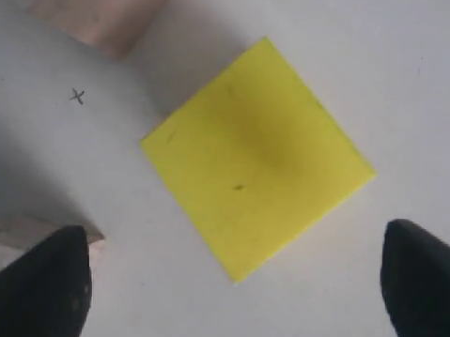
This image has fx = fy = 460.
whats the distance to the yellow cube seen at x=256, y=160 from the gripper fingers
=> The gap is 0.046 metres.
